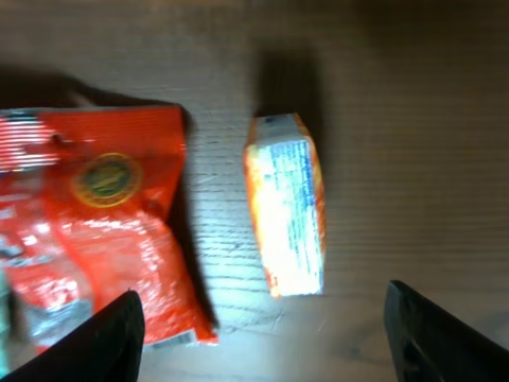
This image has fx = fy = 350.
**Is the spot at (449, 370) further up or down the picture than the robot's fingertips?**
down

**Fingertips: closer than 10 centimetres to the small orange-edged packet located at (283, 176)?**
yes

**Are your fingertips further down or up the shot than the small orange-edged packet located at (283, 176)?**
down

